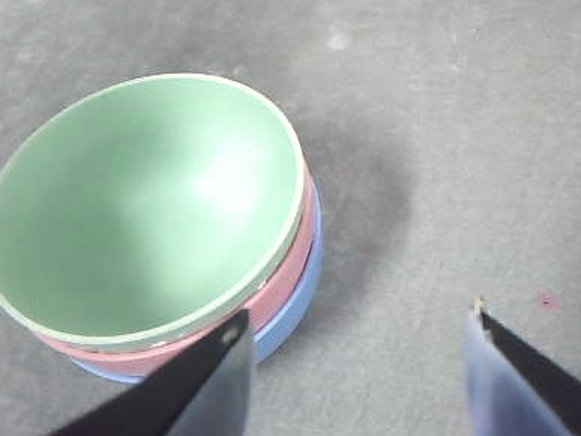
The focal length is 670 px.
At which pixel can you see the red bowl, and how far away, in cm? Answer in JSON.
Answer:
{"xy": [293, 269], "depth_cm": 30.8}

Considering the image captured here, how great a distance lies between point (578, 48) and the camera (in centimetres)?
42.9

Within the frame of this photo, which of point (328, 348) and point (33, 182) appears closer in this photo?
point (33, 182)

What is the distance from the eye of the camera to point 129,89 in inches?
14.05

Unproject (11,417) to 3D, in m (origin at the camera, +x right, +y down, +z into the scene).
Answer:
(-0.154, 0.111, 0.402)

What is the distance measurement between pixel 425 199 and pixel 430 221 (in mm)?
16

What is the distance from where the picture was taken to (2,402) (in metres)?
0.41

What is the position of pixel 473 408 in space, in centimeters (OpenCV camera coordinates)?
(3.3, 3.4, 12.1)

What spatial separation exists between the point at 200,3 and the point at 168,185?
0.20 m

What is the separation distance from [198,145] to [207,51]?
150 mm

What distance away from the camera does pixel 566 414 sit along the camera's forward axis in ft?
0.29

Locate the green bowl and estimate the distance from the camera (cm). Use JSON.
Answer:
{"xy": [146, 205], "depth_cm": 40.2}

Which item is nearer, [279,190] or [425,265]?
[279,190]

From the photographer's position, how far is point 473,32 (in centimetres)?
45.8

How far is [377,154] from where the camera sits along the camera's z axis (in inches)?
16.90

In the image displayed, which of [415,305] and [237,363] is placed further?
[415,305]

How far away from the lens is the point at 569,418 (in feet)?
0.28

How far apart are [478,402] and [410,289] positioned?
263 millimetres

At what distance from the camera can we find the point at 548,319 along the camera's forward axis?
1.145 feet
